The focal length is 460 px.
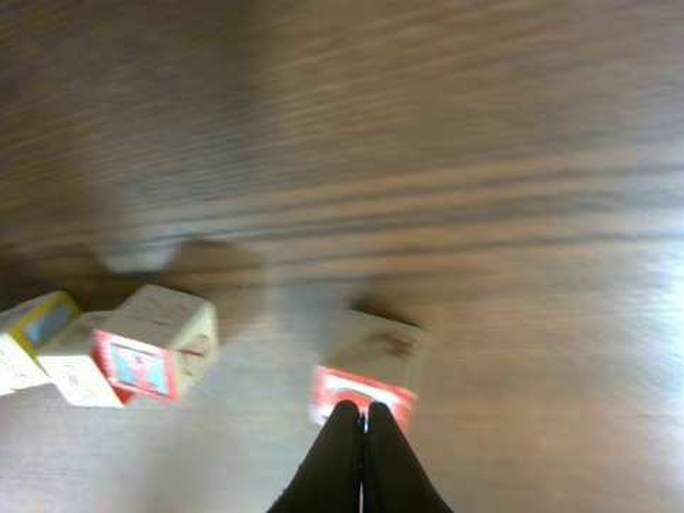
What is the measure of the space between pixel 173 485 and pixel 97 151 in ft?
0.676

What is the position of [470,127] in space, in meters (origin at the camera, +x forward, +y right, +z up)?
(0.124, 0.035, 0.035)

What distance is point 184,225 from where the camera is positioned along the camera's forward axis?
0.564 ft

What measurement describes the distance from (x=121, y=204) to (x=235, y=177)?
0.052m

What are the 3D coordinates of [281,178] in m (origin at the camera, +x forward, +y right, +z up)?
(0.150, -0.019, 0.025)

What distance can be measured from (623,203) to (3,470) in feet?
1.377

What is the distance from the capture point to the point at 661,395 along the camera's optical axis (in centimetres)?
14.8

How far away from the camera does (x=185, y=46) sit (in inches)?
5.39

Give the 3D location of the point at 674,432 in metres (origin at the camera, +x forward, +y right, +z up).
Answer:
(0.154, 0.115, -0.061)

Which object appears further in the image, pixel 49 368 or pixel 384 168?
pixel 49 368

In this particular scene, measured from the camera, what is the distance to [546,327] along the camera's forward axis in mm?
148

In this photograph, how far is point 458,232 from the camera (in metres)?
0.141

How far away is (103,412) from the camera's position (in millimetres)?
257

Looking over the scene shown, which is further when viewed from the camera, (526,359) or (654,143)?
(526,359)

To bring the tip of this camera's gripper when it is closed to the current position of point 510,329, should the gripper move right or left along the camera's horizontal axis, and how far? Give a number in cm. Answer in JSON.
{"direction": "right", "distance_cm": 5.3}

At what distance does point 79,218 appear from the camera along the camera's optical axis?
0.611 ft

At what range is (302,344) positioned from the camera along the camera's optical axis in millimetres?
185

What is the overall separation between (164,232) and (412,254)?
9.4 centimetres

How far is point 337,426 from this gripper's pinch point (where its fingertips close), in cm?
1.7

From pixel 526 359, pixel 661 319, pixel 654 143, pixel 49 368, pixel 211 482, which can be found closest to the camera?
pixel 654 143

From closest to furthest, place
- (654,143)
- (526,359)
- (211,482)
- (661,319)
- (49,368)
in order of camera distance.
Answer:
(654,143), (661,319), (526,359), (49,368), (211,482)

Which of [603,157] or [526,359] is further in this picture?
[526,359]

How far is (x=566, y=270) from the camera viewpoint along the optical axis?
0.448 feet

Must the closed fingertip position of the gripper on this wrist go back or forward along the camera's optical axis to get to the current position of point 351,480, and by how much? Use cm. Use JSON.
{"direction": "back", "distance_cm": 2.6}

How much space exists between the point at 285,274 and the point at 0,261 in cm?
14.3

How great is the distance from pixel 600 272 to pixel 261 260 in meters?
0.112

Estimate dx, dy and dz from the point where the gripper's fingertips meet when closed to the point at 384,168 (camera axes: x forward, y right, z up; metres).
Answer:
(0.043, 0.009, 0.061)
